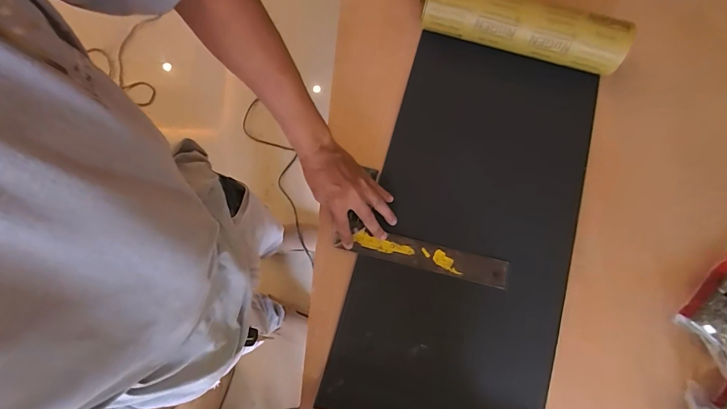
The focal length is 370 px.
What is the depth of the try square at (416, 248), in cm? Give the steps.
Edge pixels: (350, 230), (506, 280)
Physical size ≈ 24.3 cm
Size in pixels = √((506 - 350)² + (280 - 230)²) = 164 px
Distance from the camera = focal length × physical size / size in pixels = 370 × 24.3 / 164 = 54.8 cm
